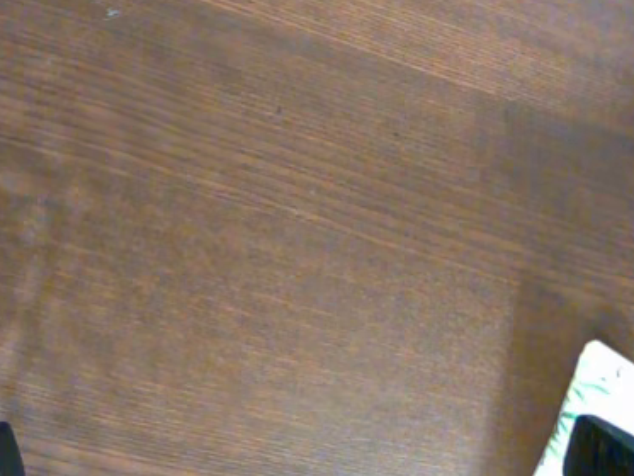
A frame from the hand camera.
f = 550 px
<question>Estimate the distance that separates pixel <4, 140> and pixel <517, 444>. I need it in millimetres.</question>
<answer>About 326 millimetres.</answer>
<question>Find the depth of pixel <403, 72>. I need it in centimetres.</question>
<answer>About 32.3 centimetres.</answer>
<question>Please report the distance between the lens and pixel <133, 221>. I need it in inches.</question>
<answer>About 11.5 inches.</answer>
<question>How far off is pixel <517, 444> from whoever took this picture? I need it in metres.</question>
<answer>About 0.311 metres.</answer>
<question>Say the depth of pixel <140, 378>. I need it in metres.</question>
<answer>About 0.284 metres.</answer>
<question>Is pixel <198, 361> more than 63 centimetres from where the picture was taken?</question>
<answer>Nope.</answer>
